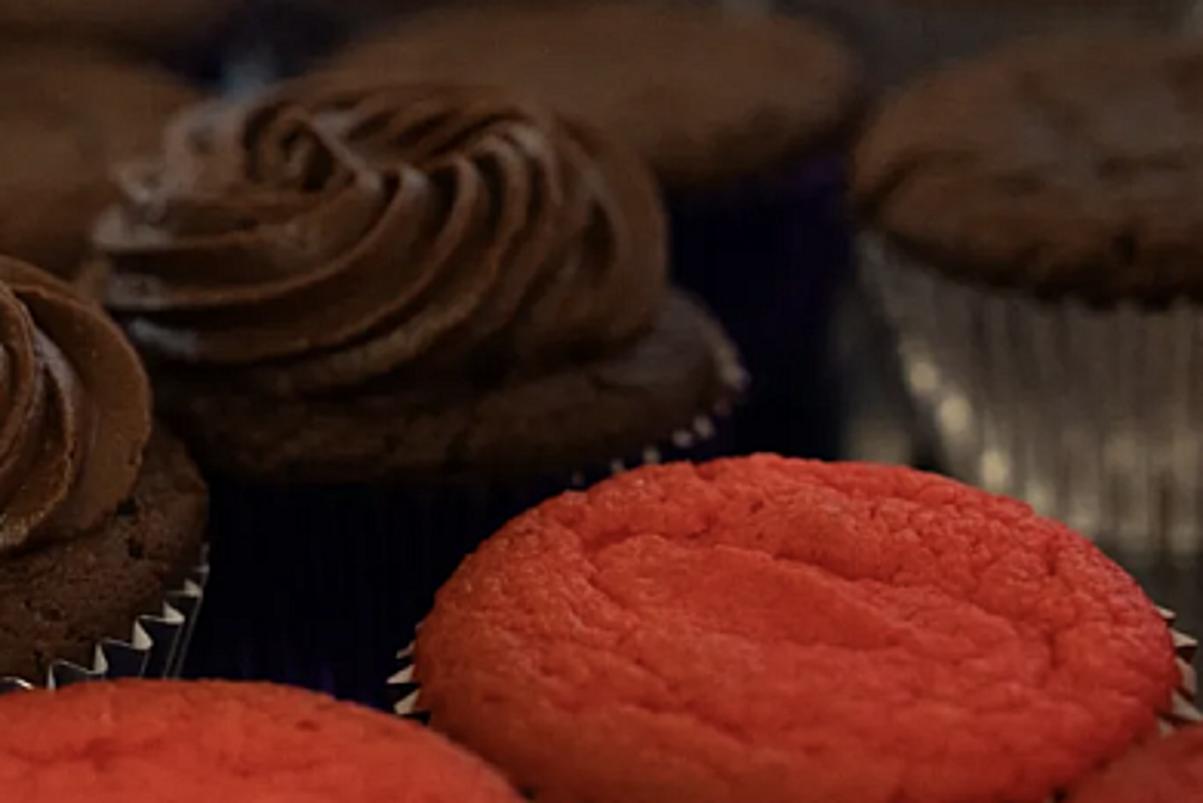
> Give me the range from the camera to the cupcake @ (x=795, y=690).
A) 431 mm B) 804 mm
A)
